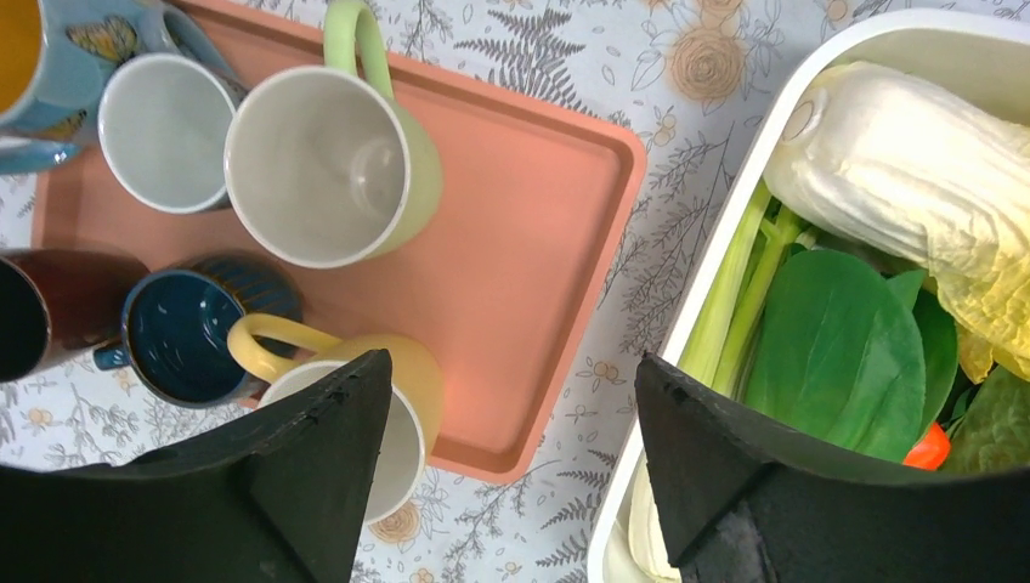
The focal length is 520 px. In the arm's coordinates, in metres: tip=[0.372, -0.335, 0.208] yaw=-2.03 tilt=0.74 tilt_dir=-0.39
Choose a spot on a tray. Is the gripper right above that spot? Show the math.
Tray: pixel (487, 288)
Where the gripper would land: (533, 289)
Gap right in the picture ≈ -0.028 m
Gap up in the picture ≈ 0.001 m
Picture right, in the arm's axes = (cos(yaw), sin(yaw)) = (cos(-2.03), sin(-2.03)) = (-0.443, -0.896)
Picture up, in the arm's axes = (-sin(yaw), cos(yaw)) = (0.896, -0.443)
Move = gap right × picture right + gap up × picture up = -0.028 × (-0.443, -0.896) + 0.001 × (0.896, -0.443) = (0.013, 0.025) m
New position = tip + move = (0.372, -0.335) + (0.013, 0.025) = (0.385, -0.310) m
Distance to move = √(0.013² + 0.025²) = 0.028 m
Lined up (within 0.02 m)? 0.028 ≥ 0.02, so no
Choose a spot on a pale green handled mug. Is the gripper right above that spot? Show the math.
Pale green handled mug: pixel (334, 170)
Where the gripper would land: (533, 289)
Gap right in the picture ≈ -0.113 m
Gap up in the picture ≈ 0.070 m
Picture right, in the arm's axes = (cos(yaw), sin(yaw)) = (cos(-2.03), sin(-2.03)) = (-0.443, -0.896)
Picture up, in the arm's axes = (-sin(yaw), cos(yaw)) = (0.896, -0.443)
Move = gap right × picture right + gap up × picture up = -0.113 × (-0.443, -0.896) + 0.070 × (0.896, -0.443) = (0.113, 0.070) m
New position = tip + move = (0.372, -0.335) + (0.113, 0.070) = (0.485, -0.265) m
Distance to move = √(0.113² + 0.070²) = 0.133 m
Lined up (within 0.02 m)? 0.133 ≥ 0.02, so no
